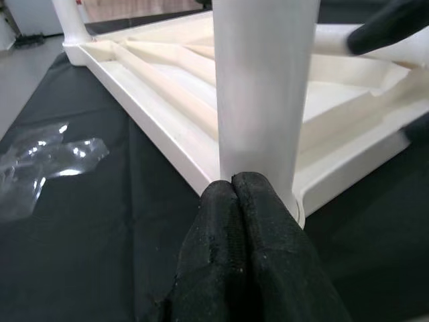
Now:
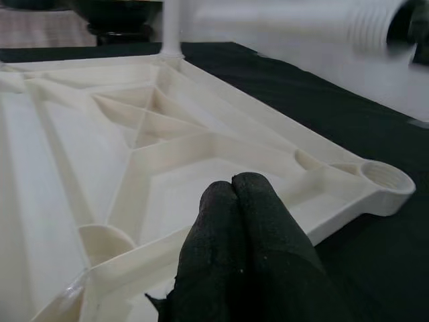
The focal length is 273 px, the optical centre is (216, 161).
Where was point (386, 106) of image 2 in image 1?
out of view
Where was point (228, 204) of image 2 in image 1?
on the gripper
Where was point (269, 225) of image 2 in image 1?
on the gripper
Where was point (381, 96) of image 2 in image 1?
out of view
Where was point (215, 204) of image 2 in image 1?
on the gripper
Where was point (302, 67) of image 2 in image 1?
out of view
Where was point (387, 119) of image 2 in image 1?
out of view
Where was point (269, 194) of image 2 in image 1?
on the gripper
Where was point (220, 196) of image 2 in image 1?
on the gripper
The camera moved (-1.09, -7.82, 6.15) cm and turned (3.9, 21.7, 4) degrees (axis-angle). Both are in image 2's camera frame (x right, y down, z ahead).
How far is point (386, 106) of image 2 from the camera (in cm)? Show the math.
Match in image 1: out of view, so can't triangulate
Estimated depth ≈ 59.0 cm
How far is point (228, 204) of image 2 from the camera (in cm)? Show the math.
Match in image 1: it moves with the camera, so can't triangulate
Estimated depth ≈ 7.3 cm
